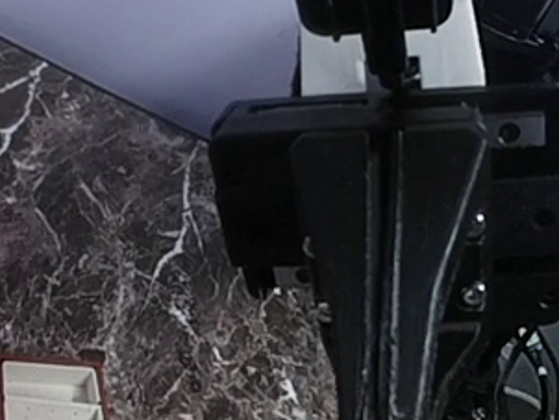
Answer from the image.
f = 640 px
From this vantage point, how far off is the surface at 23,259? Tell me briefly.
Answer:
16.2 inches, roughly.
Is the surface at 45,169 or the surface at 56,34 the nearer one? Tell me briefly.
Answer:
Going with the surface at 45,169.
Please report the distance between the lens and the surface at 204,346. Answer in a sentence.
Answer:
It's about 16.9 inches away.
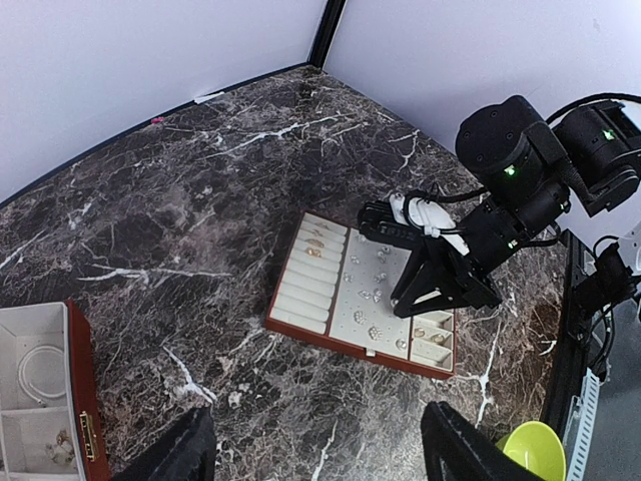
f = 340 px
From this vantage point, how far off is the surface at 111,79? Tell me briefly.
Answer:
15.5 inches, roughly.
Is the surface at 218,318 or the surface at 288,196 the nearer one? Tell me briefly.
Answer:
Going with the surface at 218,318.
Please report the distance between the lens and the surface at 142,112. Answer in a sentence.
Answer:
It's about 19.0 inches away.
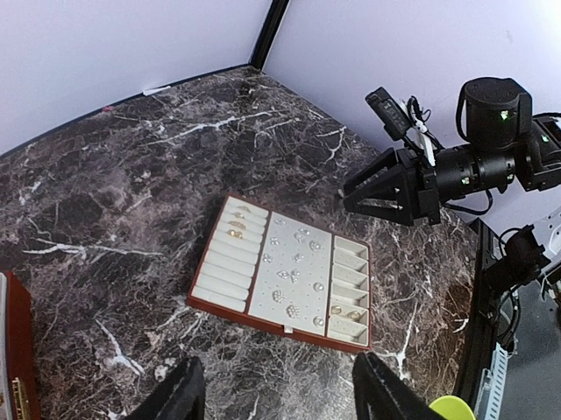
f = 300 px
From this vantage point, how far off is the surface at 285,20? Tell me briefly.
Answer:
26.7 inches, roughly.
Is the surface at 36,114 or the surface at 194,79 the nearer one? Tell me briefly.
Answer:
Going with the surface at 36,114.
Please report the distance between the lens and the surface at 34,181. Answer in a sentence.
Answer:
It's about 12.3 inches away.
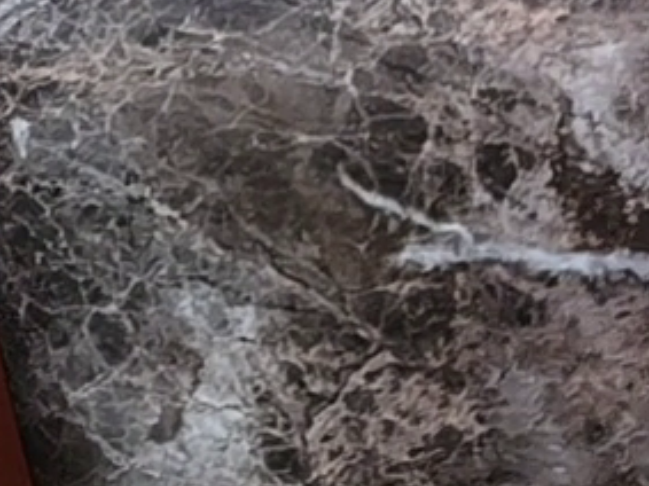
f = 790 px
From this vantage point, how far off is the surface at 248,237? Tell me briefly.
Answer:
5.6 inches, roughly.
Please report the distance between the lens and the surface at 53,356. Answer in a sentence.
Answer:
It's about 5.8 inches away.
